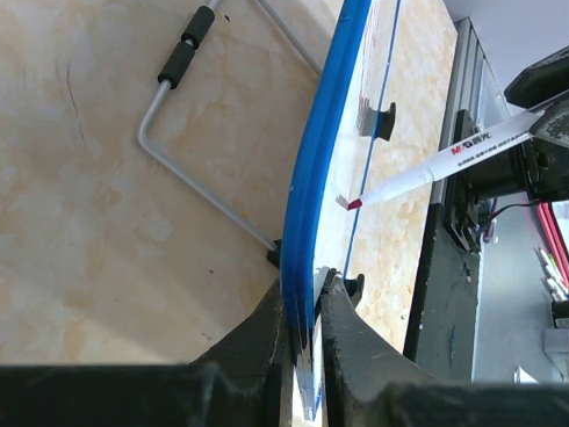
### Find the difference in distance from the camera, point 505,6 versus point 40,233. Give it in m.
Estimated 0.496 m.

### What is the distance between the camera and point 481,284, in m?
Maybe 0.540 m.

### closer one? point 555,131 / point 92,275
Point 555,131 is the nearer one.

### how far away is point 84,87 from the camera in this shot
Give it in m.
I'd estimate 0.202 m.

### Looking at this photo, what's the depth of point 294,273, in m?
Depth: 0.099 m.

### How far apart, point to point, are point 84,87 and point 92,275, in m?
They're about 0.082 m apart.

